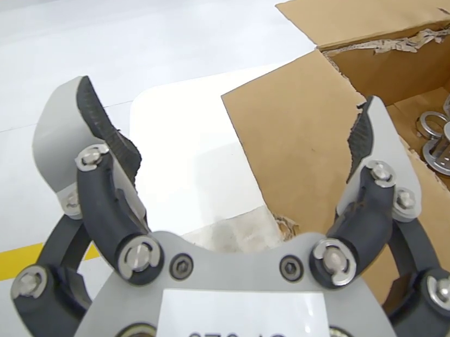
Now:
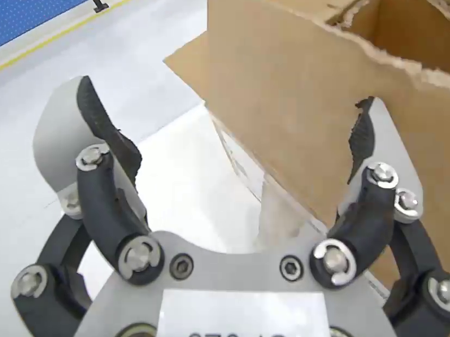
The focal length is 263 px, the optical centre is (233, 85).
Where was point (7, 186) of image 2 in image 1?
[50, 84]
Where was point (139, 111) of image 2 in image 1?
[185, 63]
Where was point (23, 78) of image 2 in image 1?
out of view
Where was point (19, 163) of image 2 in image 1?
[67, 69]
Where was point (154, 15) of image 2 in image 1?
out of view
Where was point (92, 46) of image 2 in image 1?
out of view
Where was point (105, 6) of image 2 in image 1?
out of view
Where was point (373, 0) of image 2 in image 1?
out of view
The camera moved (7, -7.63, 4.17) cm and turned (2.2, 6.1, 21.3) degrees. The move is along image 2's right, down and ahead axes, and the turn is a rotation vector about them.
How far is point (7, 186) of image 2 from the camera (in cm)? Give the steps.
In image 1: (50, 84)
Lens distortion: too large to triangulate
Depth by eye ≈ 131.2 cm
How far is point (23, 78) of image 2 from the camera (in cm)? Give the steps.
In image 1: out of view, so can't triangulate
Depth by eye ≈ 201.1 cm
